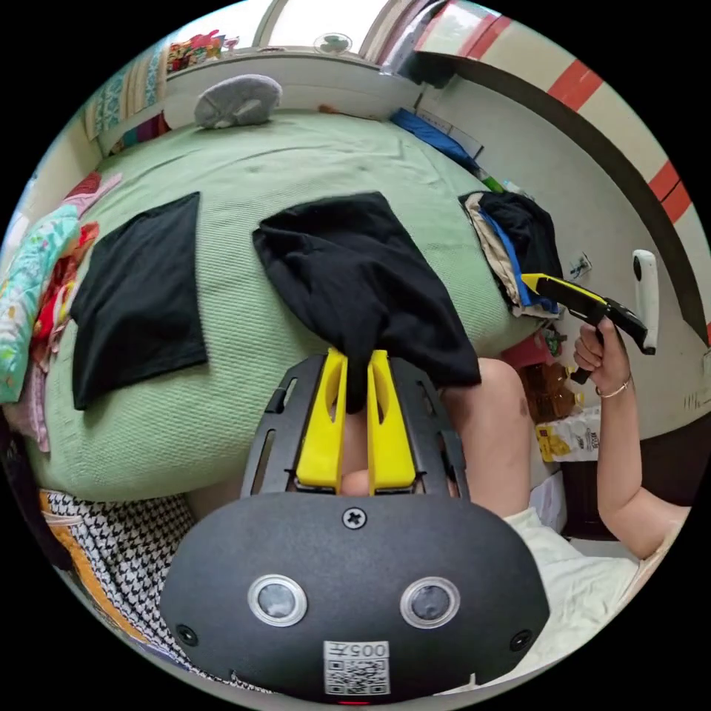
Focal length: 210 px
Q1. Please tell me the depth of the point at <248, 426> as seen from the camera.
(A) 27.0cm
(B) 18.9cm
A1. (A)

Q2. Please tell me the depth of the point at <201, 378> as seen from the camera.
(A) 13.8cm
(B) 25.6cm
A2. (B)

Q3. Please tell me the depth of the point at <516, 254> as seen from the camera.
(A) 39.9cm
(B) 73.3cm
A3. (A)

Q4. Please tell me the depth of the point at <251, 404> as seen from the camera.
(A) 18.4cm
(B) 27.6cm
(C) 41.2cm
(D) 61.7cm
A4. (B)

